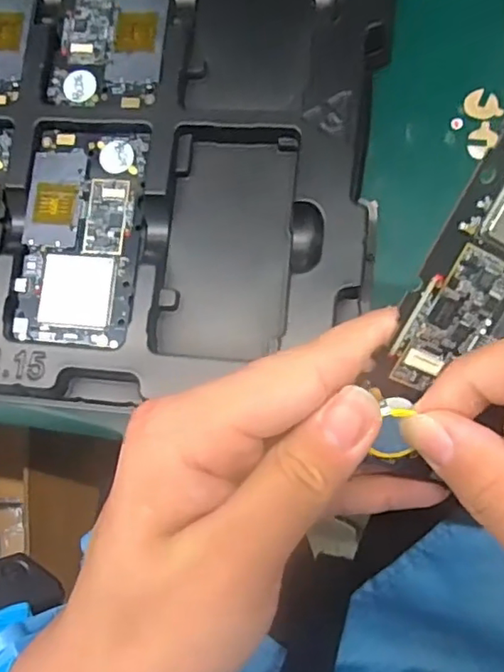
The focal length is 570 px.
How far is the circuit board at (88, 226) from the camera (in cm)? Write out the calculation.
Edge pixels: (91, 129), (69, 346)
Real size ≈ 12.6 cm
Size in pixels = √((91 - 69)² + (346 - 129)²) = 218 px
Depth = focal length · real size / size in pixels = 570 · 12.6 / 218 = 32.9 cm
